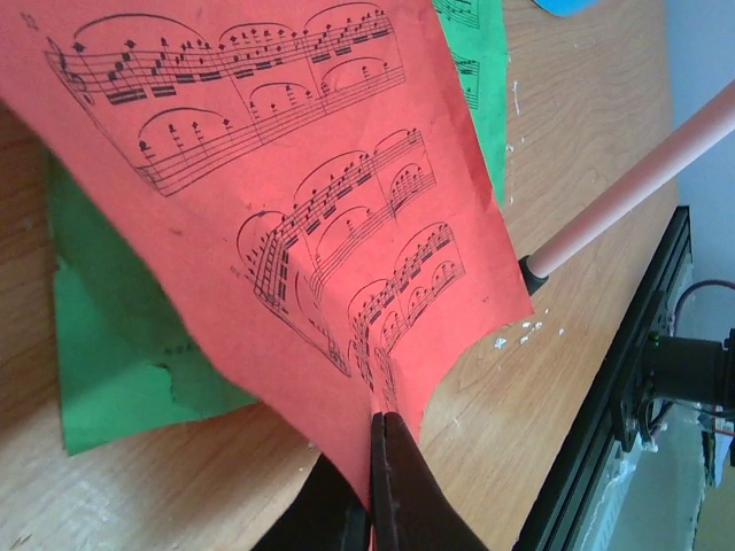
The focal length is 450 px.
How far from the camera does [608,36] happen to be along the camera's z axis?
382 millimetres

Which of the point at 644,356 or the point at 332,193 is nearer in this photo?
the point at 332,193

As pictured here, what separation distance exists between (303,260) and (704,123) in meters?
0.152

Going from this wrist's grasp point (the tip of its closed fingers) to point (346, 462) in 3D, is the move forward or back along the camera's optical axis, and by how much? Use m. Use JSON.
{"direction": "back", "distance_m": 0.024}

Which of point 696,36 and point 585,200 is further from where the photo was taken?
point 696,36

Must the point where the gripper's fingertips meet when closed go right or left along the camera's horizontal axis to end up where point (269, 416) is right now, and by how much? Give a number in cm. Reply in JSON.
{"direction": "left", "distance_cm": 3.2}

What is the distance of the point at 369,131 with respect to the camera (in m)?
0.169

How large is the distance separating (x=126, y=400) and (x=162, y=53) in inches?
3.51

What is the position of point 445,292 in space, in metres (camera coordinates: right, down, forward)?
(0.036, 0.007, 0.200)

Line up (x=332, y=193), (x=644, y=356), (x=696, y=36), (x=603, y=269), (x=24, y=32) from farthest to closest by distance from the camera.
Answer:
(x=696, y=36), (x=644, y=356), (x=603, y=269), (x=332, y=193), (x=24, y=32)

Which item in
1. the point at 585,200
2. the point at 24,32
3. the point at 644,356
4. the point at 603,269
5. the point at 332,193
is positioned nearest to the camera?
the point at 24,32

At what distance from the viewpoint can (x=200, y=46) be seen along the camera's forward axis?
12.1 centimetres

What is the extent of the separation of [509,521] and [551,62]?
0.980 feet

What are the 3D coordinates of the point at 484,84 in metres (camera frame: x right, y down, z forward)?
(0.064, -0.102, 0.236)

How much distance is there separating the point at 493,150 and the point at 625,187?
77mm

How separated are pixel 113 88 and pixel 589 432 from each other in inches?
15.85

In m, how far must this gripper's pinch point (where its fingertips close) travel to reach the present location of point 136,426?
0.065

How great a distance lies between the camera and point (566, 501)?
344 millimetres

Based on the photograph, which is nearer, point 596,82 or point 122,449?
point 122,449

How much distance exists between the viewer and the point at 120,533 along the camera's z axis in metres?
0.115

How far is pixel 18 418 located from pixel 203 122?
0.277 ft

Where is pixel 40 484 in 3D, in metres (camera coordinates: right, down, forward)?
(-0.074, 0.048, 0.102)

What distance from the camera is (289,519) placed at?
0.055 m

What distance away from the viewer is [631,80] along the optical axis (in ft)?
1.422

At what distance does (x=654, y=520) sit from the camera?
54.5cm

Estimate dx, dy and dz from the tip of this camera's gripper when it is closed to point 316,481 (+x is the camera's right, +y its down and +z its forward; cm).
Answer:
(-0.8, -0.6, -3.1)

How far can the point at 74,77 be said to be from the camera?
9.7 centimetres
